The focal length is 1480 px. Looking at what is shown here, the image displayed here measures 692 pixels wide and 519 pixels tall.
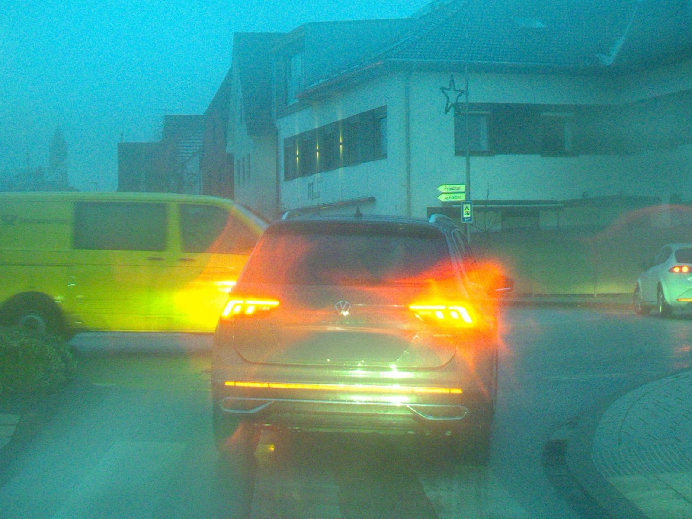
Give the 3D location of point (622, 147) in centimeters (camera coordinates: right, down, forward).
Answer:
(927, -372, 4971)

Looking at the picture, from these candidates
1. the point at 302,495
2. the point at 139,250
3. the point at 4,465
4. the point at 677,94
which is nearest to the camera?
the point at 302,495

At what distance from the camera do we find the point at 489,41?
49.4m

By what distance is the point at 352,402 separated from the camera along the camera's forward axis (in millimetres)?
8813

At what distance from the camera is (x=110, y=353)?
17678mm

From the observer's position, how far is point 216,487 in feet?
28.9

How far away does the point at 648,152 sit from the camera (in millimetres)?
49274

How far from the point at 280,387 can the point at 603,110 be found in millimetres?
42246

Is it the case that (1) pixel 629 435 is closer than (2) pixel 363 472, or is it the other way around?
(2) pixel 363 472

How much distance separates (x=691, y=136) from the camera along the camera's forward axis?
45.6 metres

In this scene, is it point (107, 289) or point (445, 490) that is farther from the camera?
point (107, 289)

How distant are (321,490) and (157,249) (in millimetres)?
9190

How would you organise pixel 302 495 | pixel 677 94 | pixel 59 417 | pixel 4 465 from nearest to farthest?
pixel 302 495 < pixel 4 465 < pixel 59 417 < pixel 677 94

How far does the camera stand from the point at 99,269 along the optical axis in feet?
57.8

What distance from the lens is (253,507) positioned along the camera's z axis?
835 cm

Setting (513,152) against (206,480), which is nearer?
(206,480)

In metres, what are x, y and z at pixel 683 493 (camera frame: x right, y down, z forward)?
(1.99, 1.37, 8.76)

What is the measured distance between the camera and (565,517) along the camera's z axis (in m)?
8.19

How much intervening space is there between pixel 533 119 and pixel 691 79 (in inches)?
212

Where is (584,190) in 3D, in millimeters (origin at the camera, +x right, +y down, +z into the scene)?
(7954, -2283, 49421)

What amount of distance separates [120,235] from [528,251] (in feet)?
89.2

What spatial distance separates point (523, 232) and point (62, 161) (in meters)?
32.6

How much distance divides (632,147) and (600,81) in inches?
96.2
